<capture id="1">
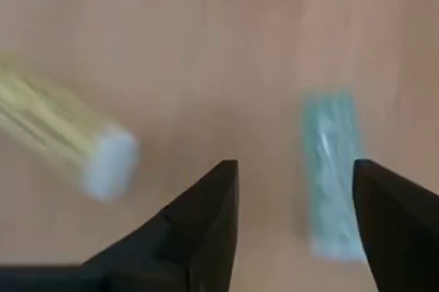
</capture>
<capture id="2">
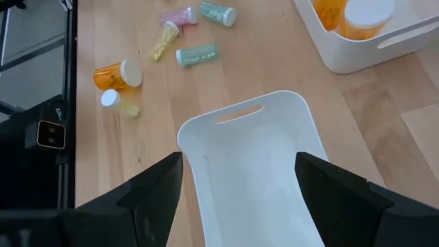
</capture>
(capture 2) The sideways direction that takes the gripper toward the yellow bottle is right.
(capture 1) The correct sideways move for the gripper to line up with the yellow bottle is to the left.
